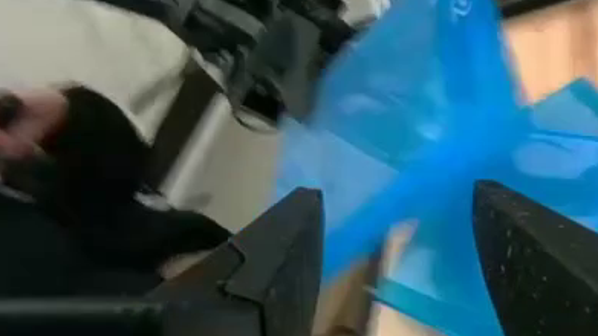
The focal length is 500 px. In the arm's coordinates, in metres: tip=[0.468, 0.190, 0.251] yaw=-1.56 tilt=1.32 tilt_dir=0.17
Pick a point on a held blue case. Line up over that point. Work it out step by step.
Held blue case: at (419, 98)
Spot straight below the gripper: below the image
Offset right in the image ≈ -0.010 m
Offset up in the image ≈ 0.105 m
Image right, in the arm's axes = (cos(yaw), sin(yaw)) = (cos(-1.56), sin(-1.56)) = (0.011, -1.000)
Image up, in the arm's axes = (-sin(yaw), cos(yaw)) = (1.000, 0.011)
Move = offset right * image right + offset up * image up = -0.010 * (0.011, -1.000) + 0.105 * (1.000, 0.011) = (0.105, 0.011) m
Goal = tip + move = (0.468, 0.190) + (0.105, 0.011) = (0.573, 0.201) m
Length of the move = sqrt(0.105^2 + 0.011^2) = 0.106 m
Lined up already (within 0.02 m)? 0.106 >= 0.02, so no
